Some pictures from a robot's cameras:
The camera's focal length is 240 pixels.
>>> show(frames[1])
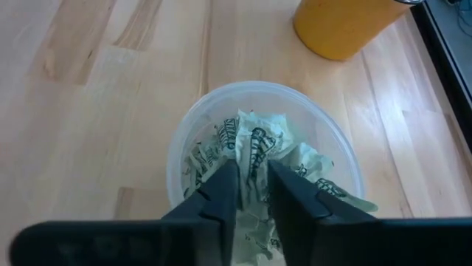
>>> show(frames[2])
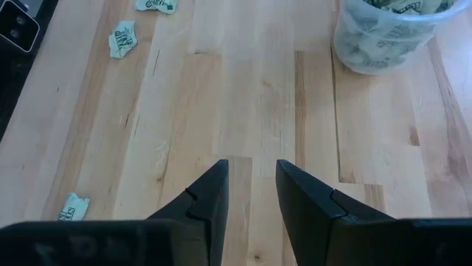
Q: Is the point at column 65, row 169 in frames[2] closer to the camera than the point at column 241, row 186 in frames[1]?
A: No
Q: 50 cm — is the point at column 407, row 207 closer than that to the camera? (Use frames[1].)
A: Yes
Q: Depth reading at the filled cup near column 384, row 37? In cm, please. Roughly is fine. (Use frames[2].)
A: 20
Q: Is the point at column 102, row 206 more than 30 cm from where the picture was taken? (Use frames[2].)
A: No
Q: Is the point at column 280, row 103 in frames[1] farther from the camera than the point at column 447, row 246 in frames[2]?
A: Yes
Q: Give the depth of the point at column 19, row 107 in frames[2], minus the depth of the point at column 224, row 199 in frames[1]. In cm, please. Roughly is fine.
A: 20
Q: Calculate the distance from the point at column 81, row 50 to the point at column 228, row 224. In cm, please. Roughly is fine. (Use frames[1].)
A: 22
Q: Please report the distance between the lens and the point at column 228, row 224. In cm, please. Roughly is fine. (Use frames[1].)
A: 7
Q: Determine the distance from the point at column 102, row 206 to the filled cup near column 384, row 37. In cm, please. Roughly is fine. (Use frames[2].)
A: 30
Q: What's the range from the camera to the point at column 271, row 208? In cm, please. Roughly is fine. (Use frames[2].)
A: 23
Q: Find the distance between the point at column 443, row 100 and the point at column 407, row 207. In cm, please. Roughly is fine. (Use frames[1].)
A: 19
